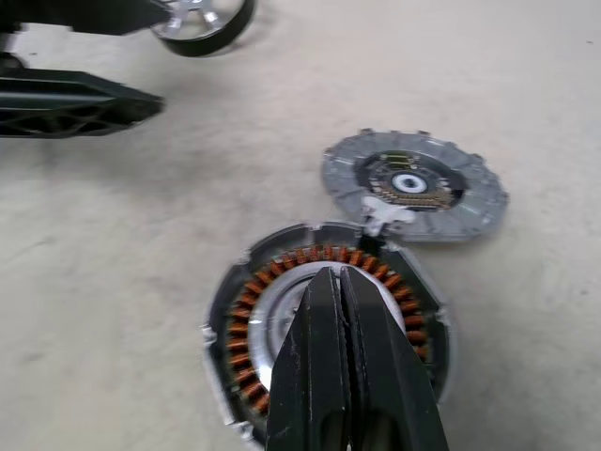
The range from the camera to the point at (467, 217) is 6.5 inches.
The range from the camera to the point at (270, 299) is 5.5 inches.
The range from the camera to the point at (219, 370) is 5.0 inches.
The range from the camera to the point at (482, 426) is 5.3 inches.
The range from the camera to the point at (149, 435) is 5.5 inches.
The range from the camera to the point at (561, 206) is 7.4 inches.
